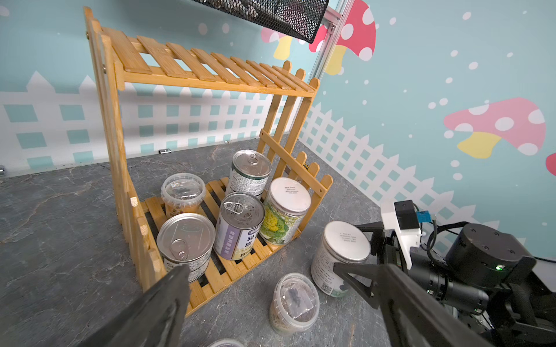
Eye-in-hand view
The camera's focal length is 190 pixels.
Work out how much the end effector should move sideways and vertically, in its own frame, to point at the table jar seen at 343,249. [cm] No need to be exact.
right by 11, down by 18

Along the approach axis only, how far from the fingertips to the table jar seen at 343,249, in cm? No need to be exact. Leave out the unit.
17

